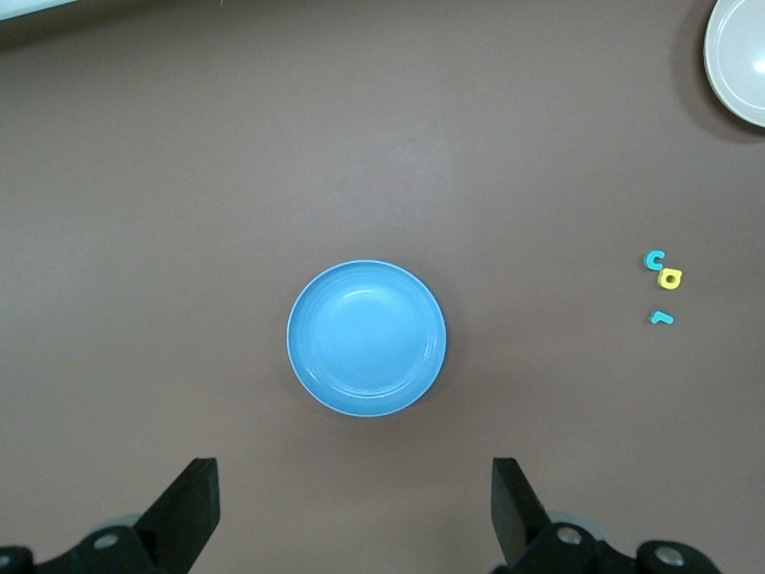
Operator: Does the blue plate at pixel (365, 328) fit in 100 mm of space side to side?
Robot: No
